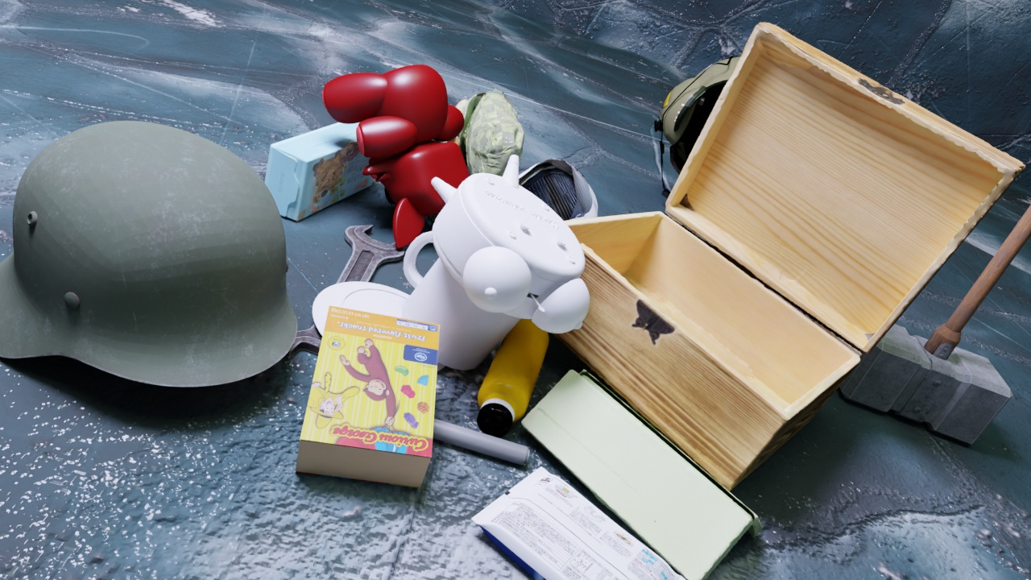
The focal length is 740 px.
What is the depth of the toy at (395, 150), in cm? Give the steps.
Endpoints: (337, 76), (418, 236)
Actual size ≈ 20.6 cm
Apparent size = √((418 − 337)² + (236 − 76)²) = 179 px
Depth = focal length × actual size / apparent size = 740 × 20.6 / 179 = 85.2 cm
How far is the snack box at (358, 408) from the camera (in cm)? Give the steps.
Endpoints: (383, 315), (361, 479)
Actual size ≈ 12.4 cm
Apparent size = √((383 − 361)² + (479 − 315)²) = 165 px
Depth = focal length × actual size / apparent size = 740 × 12.4 / 165 = 55.6 cm
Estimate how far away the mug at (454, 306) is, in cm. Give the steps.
Endpoints: (405, 252), (496, 346)
Actual size ≈ 11.9 cm
Apparent size = √((496 − 405)² + (346 − 252)²) = 131 px
Depth = focal length × actual size / apparent size = 740 × 11.9 / 131 = 67.2 cm
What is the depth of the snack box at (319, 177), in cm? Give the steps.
Endpoints: (270, 192), (368, 159)
Actual size ≈ 12.2 cm
Apparent size = √((368 − 270)² + (192 − 159)²) = 103 px
Depth = focal length × actual size / apparent size = 740 × 12.2 / 103 = 87.7 cm
